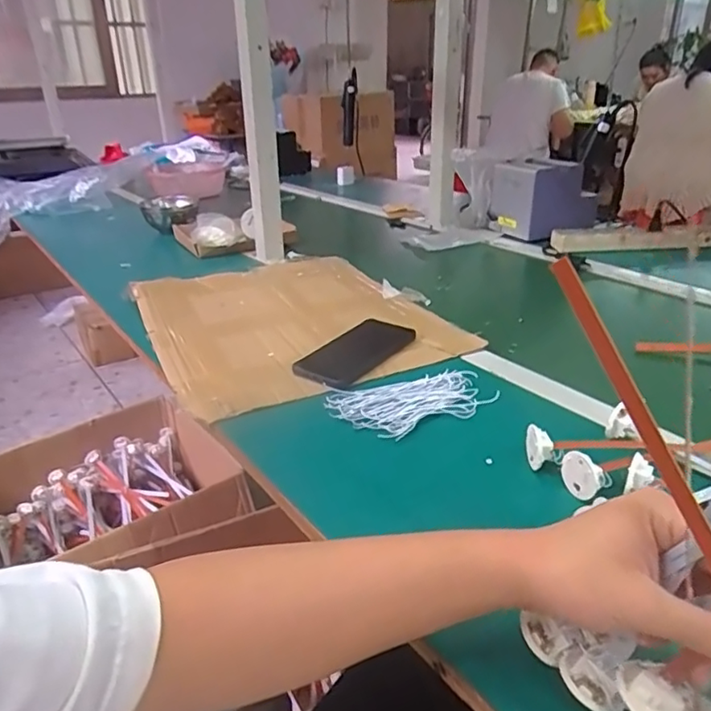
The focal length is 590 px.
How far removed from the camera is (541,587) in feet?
0.99

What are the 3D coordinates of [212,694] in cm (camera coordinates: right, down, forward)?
(-8.0, 18.9, 32.7)

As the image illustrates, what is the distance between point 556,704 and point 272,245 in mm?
1003

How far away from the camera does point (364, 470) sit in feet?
1.82

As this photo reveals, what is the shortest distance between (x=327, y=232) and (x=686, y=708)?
153.5cm

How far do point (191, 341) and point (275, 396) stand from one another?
0.700 ft

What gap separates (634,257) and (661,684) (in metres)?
1.00

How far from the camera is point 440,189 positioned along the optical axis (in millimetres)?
1367

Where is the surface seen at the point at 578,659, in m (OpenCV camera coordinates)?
(0.128, 0.174, 0.337)

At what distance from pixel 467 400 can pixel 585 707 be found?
13.45 inches

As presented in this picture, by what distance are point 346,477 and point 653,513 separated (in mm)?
303

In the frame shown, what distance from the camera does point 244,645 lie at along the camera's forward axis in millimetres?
321

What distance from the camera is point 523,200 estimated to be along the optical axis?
120.5 cm

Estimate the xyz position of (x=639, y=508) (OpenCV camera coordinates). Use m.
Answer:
(0.146, 0.079, 0.302)

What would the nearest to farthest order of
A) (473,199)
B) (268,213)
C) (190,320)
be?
(190,320)
(268,213)
(473,199)

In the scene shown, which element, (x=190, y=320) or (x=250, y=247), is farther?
(x=250, y=247)

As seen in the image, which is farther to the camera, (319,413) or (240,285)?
(240,285)

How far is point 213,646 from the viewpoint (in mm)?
319

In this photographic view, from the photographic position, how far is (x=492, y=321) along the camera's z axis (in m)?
1.25

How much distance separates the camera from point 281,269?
106.6cm

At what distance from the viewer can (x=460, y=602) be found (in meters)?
0.32

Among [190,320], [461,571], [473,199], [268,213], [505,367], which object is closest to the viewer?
[461,571]

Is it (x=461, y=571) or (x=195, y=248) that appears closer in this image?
(x=461, y=571)
